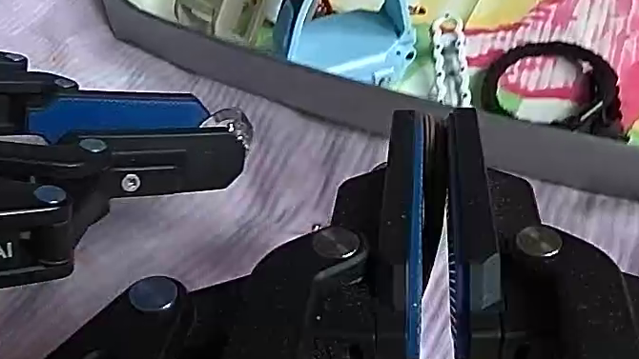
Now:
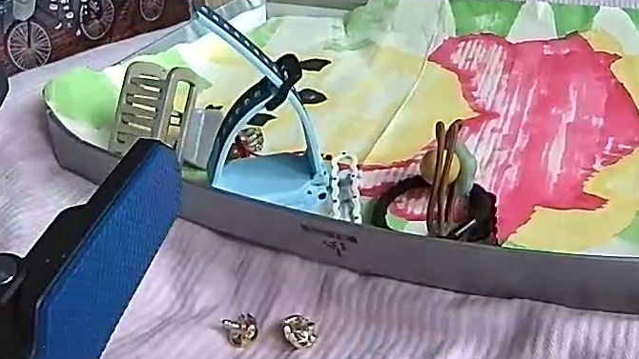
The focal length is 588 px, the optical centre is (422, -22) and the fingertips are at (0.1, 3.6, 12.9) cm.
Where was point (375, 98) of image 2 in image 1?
out of view
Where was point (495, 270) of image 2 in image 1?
[627, 173]
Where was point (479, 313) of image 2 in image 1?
[609, 219]
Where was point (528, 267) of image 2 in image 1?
out of view
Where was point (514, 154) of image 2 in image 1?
[631, 23]
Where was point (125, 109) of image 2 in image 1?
out of view
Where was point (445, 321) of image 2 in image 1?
[572, 227]
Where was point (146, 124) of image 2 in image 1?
out of view
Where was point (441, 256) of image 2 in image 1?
[566, 152]
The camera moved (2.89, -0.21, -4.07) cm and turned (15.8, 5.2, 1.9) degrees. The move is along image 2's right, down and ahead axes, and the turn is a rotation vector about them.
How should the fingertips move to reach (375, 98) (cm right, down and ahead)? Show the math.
Same point in image 1: out of view, so can't triangulate
Depth by eye ~ 37.0 cm
Right of the camera ~ -3.0 cm
Down from the camera ~ 7.7 cm
From the fingertips = (right, down, depth) - fingertips = (-3.0, 7.7, 37.0) - (0.1, 3.6, 12.9) = (-3.1, 4.1, 24.1) cm
Between the fingers? no
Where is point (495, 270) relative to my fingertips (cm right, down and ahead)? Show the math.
Same point in image 1: (627, 173)
Lens distortion: too large to triangulate
Depth by eye ~ 19.5 cm
Right of the camera ~ 2.7 cm
Down from the camera ~ 10.7 cm
From the fingertips = (right, down, depth) - fingertips = (2.7, 10.7, 19.5) - (0.1, 3.6, 12.9) = (2.6, 7.1, 6.6) cm
Between the fingers? no
